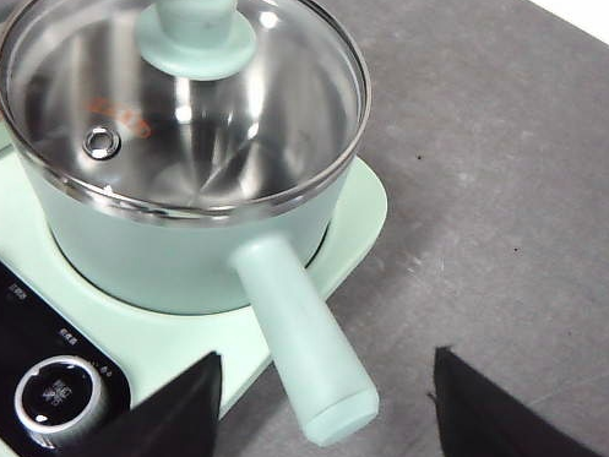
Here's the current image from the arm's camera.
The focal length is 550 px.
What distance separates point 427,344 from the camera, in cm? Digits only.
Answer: 35.0
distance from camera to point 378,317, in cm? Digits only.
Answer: 35.5
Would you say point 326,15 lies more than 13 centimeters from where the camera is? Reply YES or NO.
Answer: YES.
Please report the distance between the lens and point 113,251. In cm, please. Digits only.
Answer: 23.5
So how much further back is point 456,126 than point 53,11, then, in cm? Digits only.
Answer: 21.3
